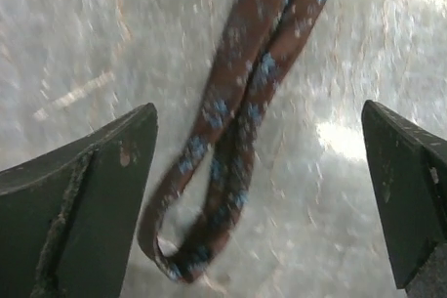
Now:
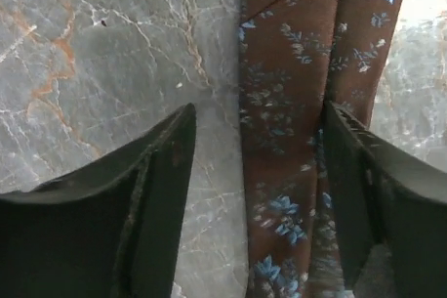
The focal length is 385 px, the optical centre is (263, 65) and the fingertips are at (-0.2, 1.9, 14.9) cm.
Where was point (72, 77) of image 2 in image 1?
out of view
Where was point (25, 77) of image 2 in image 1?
out of view
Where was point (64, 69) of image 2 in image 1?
out of view
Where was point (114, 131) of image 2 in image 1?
[145, 24]
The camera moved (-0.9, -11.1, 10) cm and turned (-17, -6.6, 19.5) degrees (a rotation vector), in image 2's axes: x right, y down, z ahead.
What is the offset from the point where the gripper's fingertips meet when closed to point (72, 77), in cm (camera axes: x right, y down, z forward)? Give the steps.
Same point in image 1: out of view, so can't triangulate
Estimated depth ≈ 15.0 cm
Right of the camera = (x − centre x) × depth ÷ focal length = (72 − 263) × 15.0 ÷ 385 = -7.4 cm
Down from the camera = (y − centre y) × depth ÷ focal length = (77 − 65) × 15.0 ÷ 385 = 0.5 cm
Offset = (right, down, depth) − fingertips = (-7.4, 0.5, 15.0) − (-0.2, 1.9, 14.9) = (-7.2, -1.4, 0.1) cm
Between the fingers? no
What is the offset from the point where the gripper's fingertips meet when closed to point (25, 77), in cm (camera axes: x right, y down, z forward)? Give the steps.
Same point in image 1: out of view, so can't triangulate
Estimated depth ≈ 15.0 cm
Right of the camera = (x − centre x) × depth ÷ focal length = (25 − 263) × 15.0 ÷ 385 = -9.3 cm
Down from the camera = (y − centre y) × depth ÷ focal length = (77 − 65) × 15.0 ÷ 385 = 0.5 cm
Offset = (right, down, depth) − fingertips = (-9.3, 0.5, 15.0) − (-0.2, 1.9, 14.9) = (-9.1, -1.4, 0.1) cm
Between the fingers? no
